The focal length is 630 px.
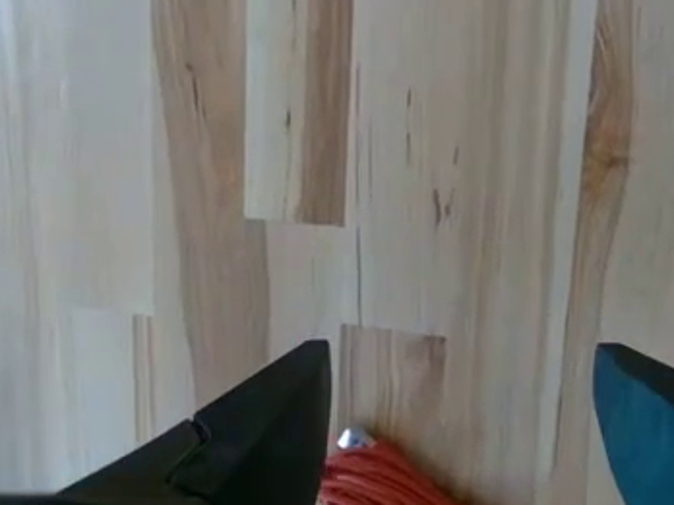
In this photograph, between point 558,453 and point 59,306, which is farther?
point 59,306

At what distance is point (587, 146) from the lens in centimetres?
21.3

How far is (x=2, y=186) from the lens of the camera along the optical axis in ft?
1.012

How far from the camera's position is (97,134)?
11.24 inches

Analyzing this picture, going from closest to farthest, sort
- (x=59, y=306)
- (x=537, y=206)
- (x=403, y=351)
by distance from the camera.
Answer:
(x=537, y=206), (x=403, y=351), (x=59, y=306)

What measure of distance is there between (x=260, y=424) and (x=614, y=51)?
0.190 meters

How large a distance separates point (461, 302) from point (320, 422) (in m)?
0.144

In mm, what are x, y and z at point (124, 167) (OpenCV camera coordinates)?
(-91, -37, 283)

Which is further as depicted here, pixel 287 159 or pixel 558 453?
pixel 287 159

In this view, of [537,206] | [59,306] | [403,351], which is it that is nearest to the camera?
[537,206]

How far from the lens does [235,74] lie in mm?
258

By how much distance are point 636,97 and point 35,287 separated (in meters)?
0.273

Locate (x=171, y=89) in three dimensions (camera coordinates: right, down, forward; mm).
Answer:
(-68, -67, 270)

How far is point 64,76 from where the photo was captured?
0.288 metres

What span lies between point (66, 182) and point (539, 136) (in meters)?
0.207

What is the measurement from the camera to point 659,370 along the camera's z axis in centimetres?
8.7

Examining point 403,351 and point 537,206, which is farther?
point 403,351

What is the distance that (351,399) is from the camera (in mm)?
258

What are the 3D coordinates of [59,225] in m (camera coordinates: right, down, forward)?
(-0.126, -0.012, 0.300)

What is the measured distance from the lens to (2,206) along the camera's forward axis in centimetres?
31.0

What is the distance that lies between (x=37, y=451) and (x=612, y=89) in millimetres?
309

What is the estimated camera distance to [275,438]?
7.8cm

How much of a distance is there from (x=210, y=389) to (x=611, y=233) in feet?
0.592
